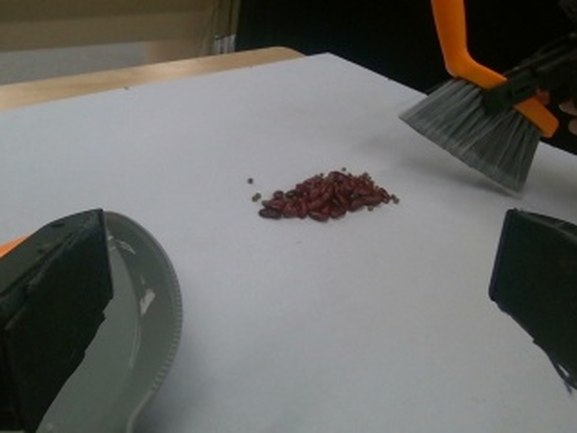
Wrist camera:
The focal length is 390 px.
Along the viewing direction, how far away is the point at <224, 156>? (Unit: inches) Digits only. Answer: 14.1
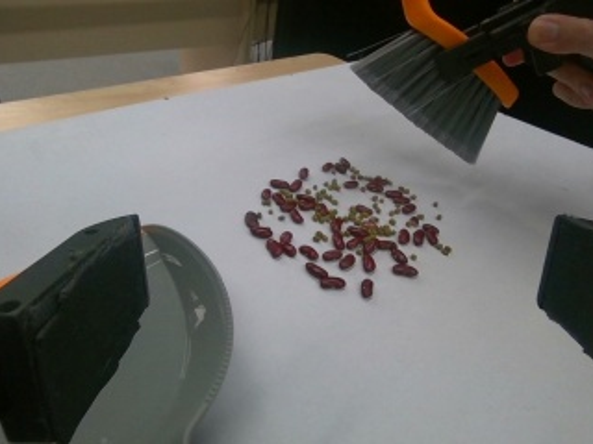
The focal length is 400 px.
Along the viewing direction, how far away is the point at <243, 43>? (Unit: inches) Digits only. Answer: 69.5
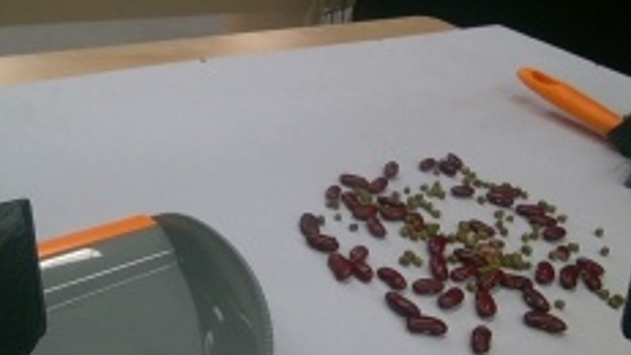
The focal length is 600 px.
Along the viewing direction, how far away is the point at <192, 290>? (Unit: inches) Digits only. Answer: 9.3
